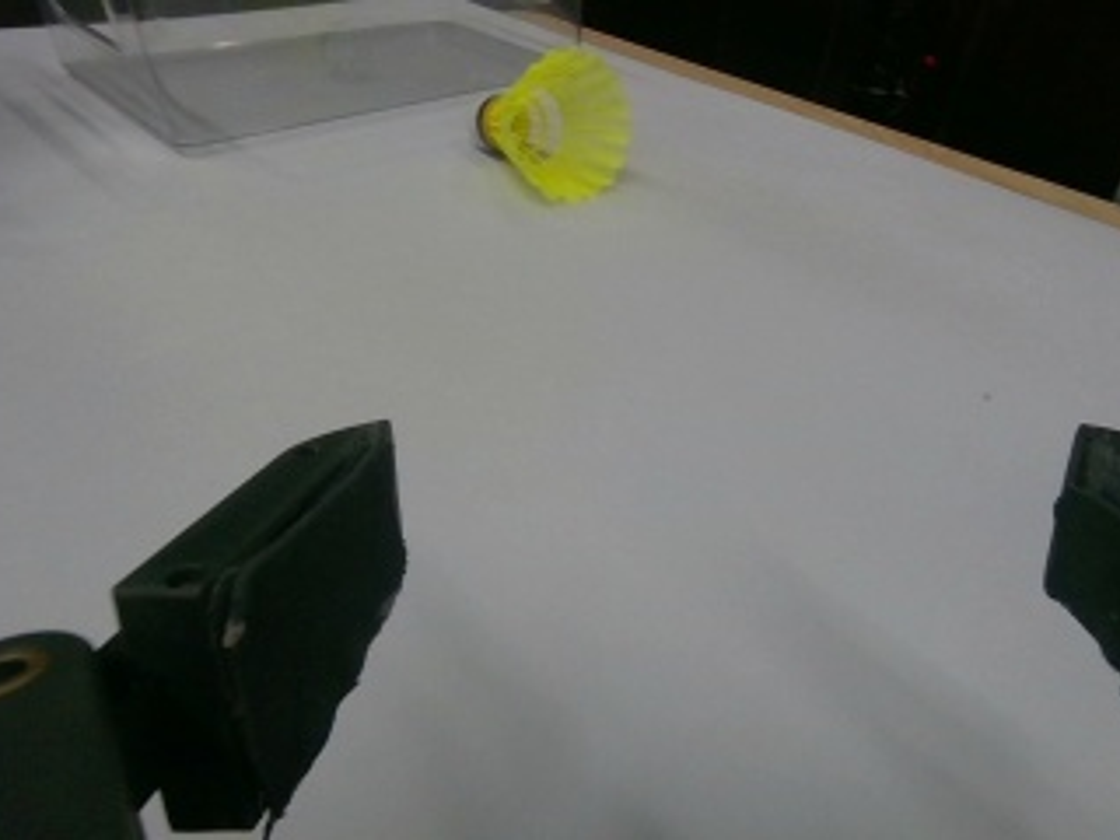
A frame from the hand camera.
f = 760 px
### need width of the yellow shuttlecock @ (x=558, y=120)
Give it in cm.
5.8 centimetres

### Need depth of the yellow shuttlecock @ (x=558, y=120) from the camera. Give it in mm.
343 millimetres

